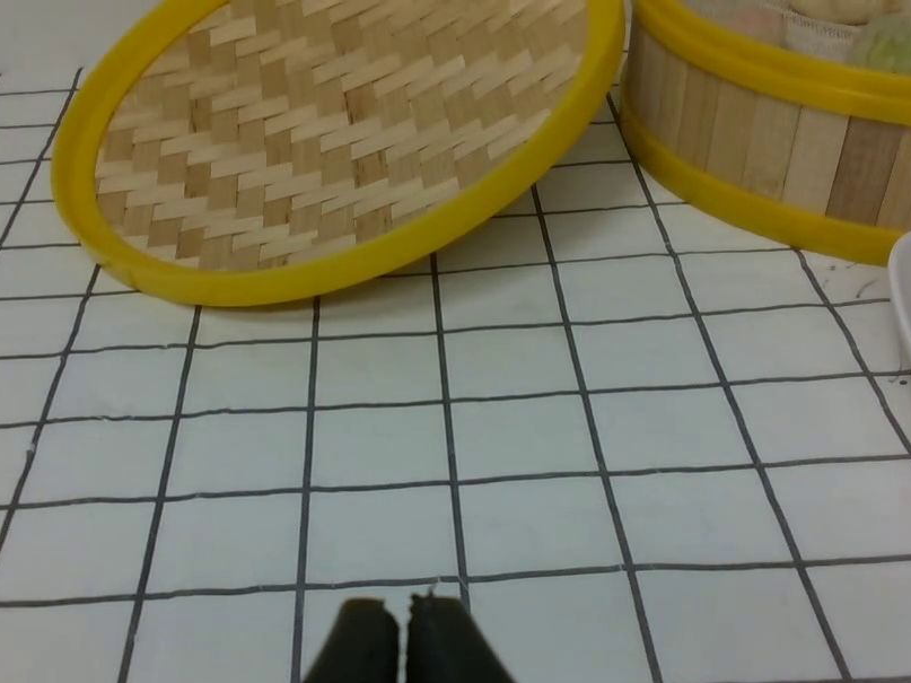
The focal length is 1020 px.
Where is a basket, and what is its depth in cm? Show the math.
Location: (829, 154)
Endpoints: (836, 255), (873, 73)
Size in pixels = sqrt((873 - 836)^2 + (255 - 73)^2) = 186 px
Actual size ≈ 7.0 cm
Distance from the camera = focal length * actual size / size in pixels = 1020 * 7.0 / 186 = 38.4 cm
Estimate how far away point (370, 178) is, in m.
0.43
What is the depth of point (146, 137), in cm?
48.4
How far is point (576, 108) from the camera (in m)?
0.38
